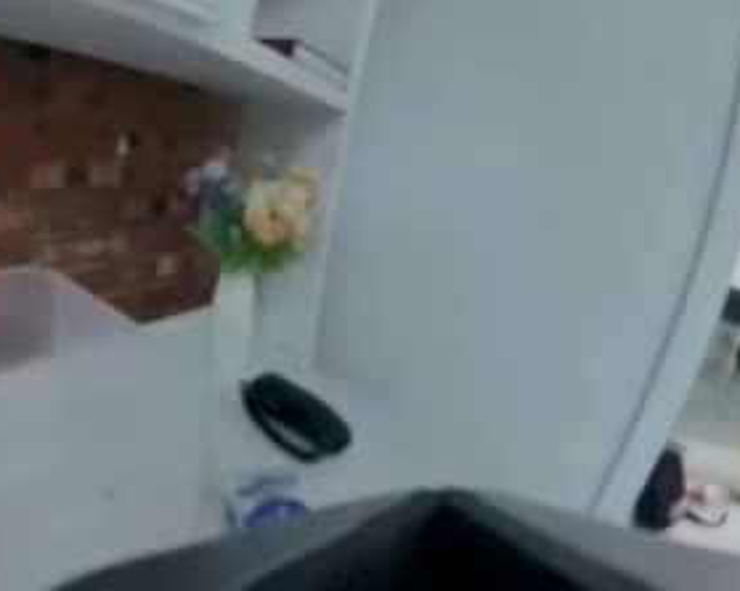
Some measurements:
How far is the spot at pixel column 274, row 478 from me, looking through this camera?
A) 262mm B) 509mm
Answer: B) 509mm
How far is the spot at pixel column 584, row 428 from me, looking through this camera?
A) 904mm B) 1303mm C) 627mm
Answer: A) 904mm
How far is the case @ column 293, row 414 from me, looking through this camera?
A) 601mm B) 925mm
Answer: A) 601mm
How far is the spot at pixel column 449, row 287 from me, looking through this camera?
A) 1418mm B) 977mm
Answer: B) 977mm
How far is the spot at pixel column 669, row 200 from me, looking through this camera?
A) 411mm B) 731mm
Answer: B) 731mm
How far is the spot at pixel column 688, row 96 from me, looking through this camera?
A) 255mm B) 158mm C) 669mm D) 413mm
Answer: C) 669mm
